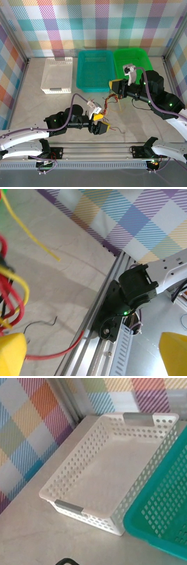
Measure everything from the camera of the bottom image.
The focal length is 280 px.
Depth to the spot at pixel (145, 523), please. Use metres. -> 0.493 m
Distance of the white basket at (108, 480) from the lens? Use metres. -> 0.699 m
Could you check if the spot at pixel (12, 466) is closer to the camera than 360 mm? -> no
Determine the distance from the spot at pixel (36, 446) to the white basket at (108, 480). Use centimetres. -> 32.7 cm
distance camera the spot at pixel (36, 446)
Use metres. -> 0.913 m
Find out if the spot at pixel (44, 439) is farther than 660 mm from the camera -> yes
